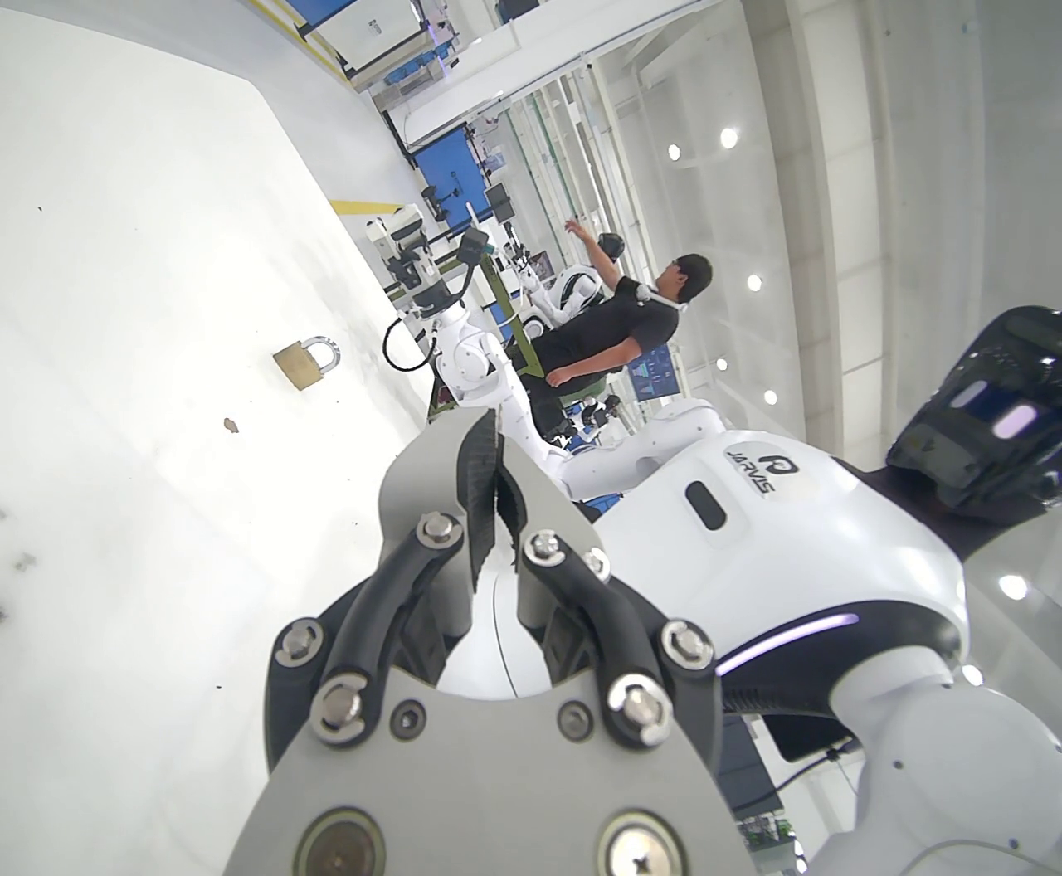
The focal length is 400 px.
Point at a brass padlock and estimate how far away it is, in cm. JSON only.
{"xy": [296, 363], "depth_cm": 40.8}
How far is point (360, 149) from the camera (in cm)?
359.5
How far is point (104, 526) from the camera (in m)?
0.20
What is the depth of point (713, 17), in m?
3.27
